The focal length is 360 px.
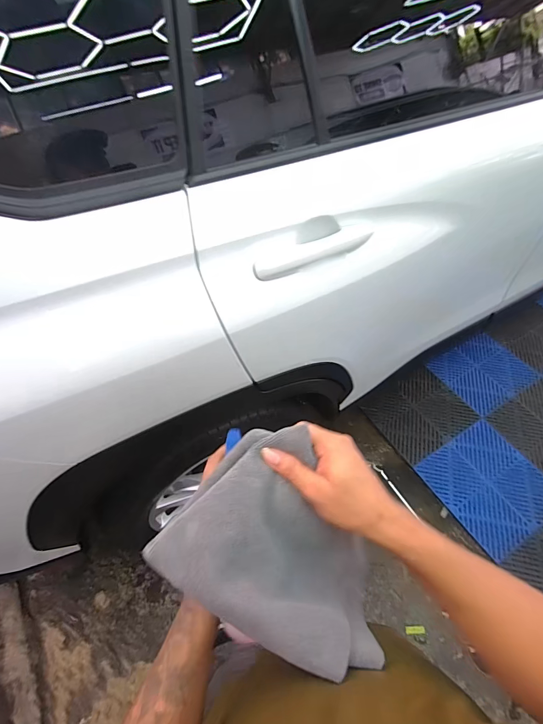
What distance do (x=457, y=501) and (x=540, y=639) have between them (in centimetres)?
123.2

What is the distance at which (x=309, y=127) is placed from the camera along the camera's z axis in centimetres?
58.4

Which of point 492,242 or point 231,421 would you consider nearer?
point 231,421

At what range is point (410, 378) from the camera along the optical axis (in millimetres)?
1660

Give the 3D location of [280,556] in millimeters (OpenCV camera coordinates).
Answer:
(9, 178, 325)

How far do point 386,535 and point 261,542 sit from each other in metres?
0.110

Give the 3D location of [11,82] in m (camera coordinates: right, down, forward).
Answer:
(-1.485, -1.600, 2.036)

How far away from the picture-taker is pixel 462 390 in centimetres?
165.4

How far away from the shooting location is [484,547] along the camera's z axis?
129.3 centimetres

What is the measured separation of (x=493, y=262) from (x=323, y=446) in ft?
3.344

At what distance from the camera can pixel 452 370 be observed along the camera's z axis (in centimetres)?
169.6

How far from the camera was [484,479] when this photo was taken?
4.684ft

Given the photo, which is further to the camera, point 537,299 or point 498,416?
point 537,299

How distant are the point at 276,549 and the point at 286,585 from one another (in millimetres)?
37

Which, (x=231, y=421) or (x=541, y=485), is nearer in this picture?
(x=231, y=421)

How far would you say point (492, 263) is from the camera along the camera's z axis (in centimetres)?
105.6

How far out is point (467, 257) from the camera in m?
1.026

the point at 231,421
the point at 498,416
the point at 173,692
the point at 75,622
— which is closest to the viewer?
the point at 173,692

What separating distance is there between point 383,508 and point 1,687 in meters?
1.495

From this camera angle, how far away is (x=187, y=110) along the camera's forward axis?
0.498m

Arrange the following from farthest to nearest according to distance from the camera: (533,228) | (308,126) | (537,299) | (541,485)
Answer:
(537,299), (541,485), (533,228), (308,126)

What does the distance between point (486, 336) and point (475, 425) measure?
51.0 centimetres

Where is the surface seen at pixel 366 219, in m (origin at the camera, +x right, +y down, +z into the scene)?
(0.174, -0.259, 0.649)
